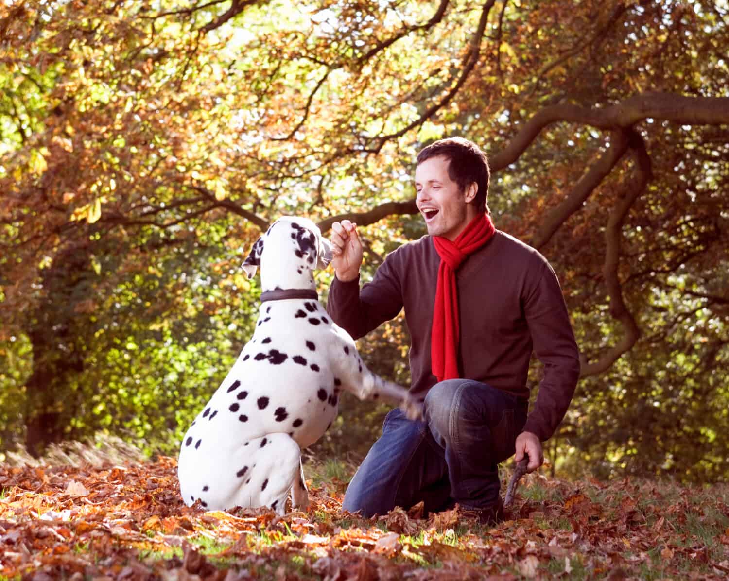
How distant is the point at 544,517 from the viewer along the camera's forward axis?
16.5 feet

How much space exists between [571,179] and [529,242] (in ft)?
9.65

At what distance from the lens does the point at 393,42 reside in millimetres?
9688

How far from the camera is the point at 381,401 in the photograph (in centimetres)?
459

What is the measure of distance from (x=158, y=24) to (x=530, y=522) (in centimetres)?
778

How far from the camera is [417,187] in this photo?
5.08 meters

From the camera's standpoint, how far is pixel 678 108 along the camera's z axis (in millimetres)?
7754

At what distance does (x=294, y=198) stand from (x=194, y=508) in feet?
32.5

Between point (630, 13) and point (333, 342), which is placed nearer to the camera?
point (333, 342)

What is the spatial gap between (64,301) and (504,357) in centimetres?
1287

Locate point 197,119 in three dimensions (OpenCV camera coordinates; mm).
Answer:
(-2004, -2051, 10656)

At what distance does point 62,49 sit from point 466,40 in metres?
5.80

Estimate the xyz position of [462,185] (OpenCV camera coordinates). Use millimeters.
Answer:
(546, -581, 4938)

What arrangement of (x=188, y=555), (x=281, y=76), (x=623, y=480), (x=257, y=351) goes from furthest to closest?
(x=281, y=76), (x=623, y=480), (x=257, y=351), (x=188, y=555)

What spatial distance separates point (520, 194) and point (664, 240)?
390 centimetres

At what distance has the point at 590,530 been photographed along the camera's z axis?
465 centimetres

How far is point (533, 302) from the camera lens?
4.80m

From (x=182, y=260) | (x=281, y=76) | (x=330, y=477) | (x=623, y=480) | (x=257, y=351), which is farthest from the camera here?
(x=182, y=260)

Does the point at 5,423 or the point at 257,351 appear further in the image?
the point at 5,423

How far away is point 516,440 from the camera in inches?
178

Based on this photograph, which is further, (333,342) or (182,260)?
(182,260)

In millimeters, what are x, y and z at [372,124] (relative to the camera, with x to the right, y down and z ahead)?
(104, -2297, 12281)

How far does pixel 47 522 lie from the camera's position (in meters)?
3.88
